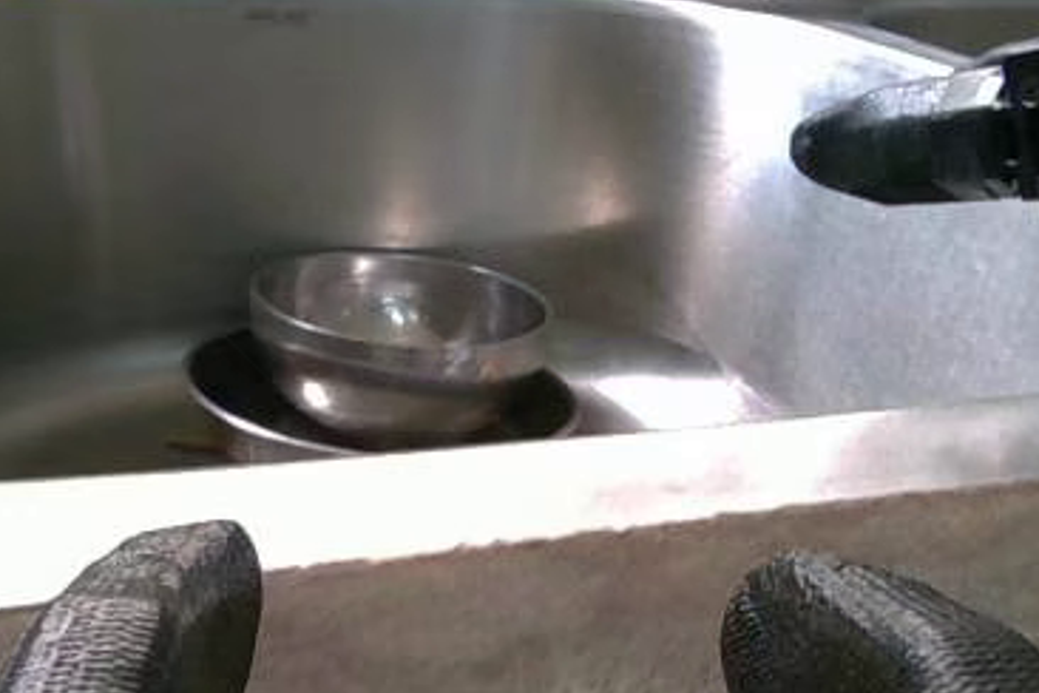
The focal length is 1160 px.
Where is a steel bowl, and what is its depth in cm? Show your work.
Location: (356, 362)
Endpoints: (259, 345), (543, 345)
Apparent size = 543 - 259 = 284 px
Actual size ≈ 13.1 cm
Distance = focal length * actual size / apparent size = 1160 * 13.1 / 284 = 53.5 cm
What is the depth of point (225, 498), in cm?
14.4
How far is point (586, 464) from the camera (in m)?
0.154
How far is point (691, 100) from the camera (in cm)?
54.3
